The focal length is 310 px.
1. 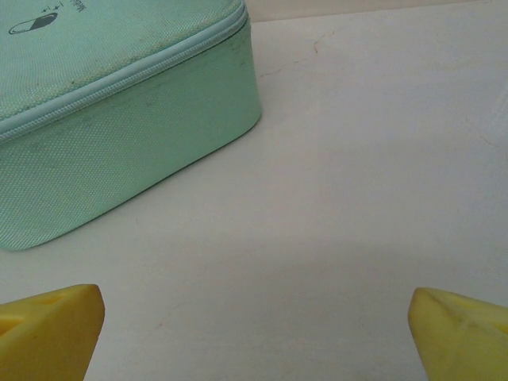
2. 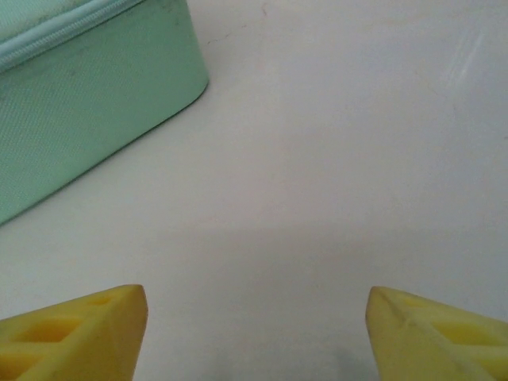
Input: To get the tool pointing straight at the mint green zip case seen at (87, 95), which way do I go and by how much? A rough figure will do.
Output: The end effector points straight at the mint green zip case seen at (87, 95) after shifting 4 inches left and 2 inches up.
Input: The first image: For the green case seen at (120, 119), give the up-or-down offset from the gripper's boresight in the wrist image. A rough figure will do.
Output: The TCP, moving up or down in the tool frame to center on the green case seen at (120, 119), needs to go 1 inch up.
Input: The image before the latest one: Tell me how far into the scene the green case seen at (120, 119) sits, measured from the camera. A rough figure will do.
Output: The distance from the camera to the green case seen at (120, 119) is 7 inches.
